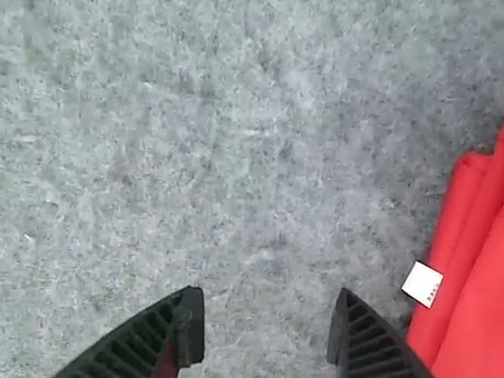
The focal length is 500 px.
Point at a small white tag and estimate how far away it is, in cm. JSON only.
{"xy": [422, 285], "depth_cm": 21.4}
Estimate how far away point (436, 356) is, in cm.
20.1
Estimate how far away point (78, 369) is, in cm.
9.7
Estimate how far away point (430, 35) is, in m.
0.203
